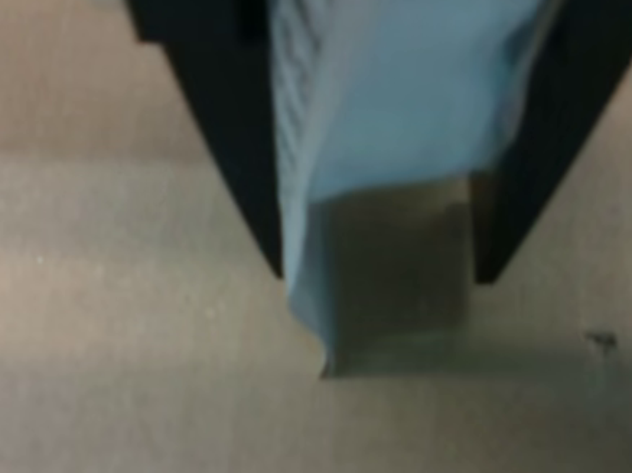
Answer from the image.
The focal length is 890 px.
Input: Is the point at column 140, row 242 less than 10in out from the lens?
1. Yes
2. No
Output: 1
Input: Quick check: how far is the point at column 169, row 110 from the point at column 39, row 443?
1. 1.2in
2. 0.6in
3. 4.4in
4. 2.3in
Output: 4
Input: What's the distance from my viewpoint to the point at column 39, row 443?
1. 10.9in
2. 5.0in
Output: 2
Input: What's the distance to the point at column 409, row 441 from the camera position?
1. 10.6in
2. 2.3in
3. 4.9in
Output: 3
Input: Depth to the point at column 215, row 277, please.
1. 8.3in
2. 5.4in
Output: 2
